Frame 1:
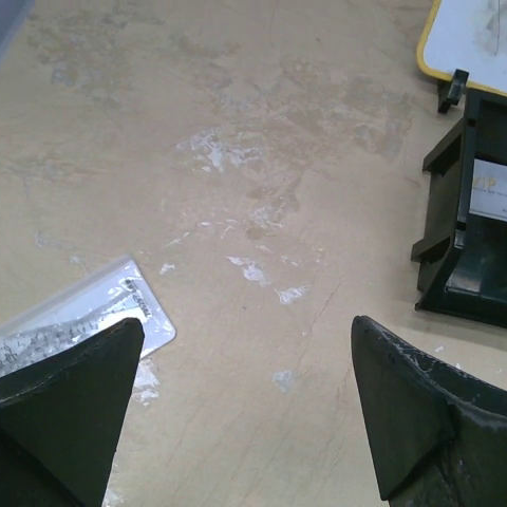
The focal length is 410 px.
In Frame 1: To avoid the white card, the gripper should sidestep left.
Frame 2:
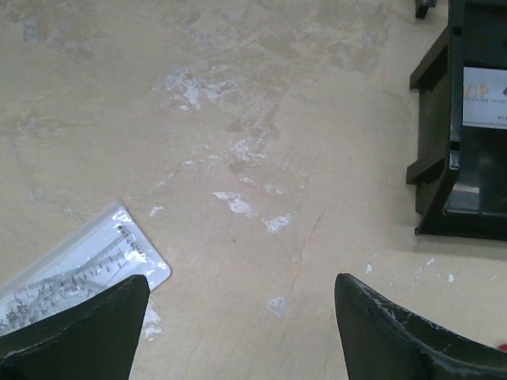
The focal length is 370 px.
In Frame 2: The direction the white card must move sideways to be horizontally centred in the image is left.
